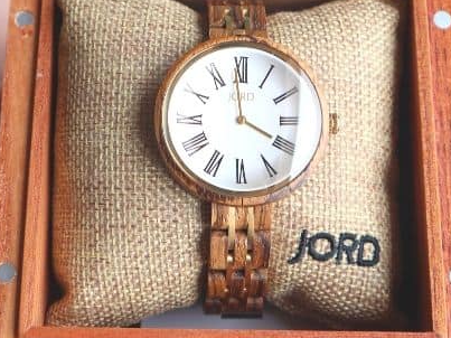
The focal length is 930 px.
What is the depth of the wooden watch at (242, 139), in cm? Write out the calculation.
Edge pixels: (297, 60), (206, 310)
Actual size ≈ 5.8 cm
Size in pixels = √((297 - 206)² + (310 - 60)²) = 266 px
Depth = focal length × actual size / size in pixels = 930 × 5.8 / 266 = 20.3 cm
